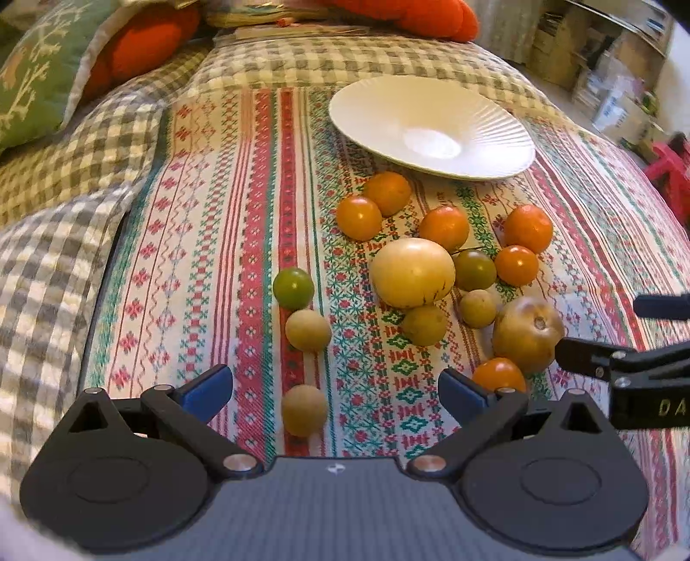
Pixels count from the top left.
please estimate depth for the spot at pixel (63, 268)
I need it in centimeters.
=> around 19.2 centimeters
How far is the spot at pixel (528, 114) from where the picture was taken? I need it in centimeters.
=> around 36.5 centimeters
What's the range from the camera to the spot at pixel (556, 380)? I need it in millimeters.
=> around 184 millimeters
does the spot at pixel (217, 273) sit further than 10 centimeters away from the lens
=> yes
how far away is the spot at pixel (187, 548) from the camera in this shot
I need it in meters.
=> around 0.035 meters
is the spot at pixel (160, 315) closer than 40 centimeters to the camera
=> yes
